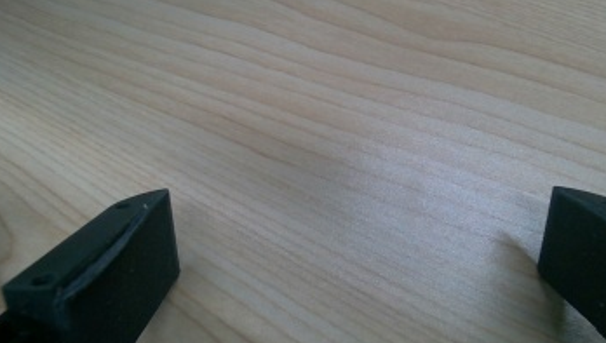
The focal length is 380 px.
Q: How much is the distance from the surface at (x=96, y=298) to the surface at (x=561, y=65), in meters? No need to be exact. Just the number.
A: 0.18
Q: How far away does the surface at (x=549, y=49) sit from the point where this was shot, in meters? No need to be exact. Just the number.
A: 0.16
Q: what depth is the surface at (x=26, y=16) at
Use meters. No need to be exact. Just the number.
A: 0.19
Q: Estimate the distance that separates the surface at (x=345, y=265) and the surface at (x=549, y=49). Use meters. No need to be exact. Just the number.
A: 0.13
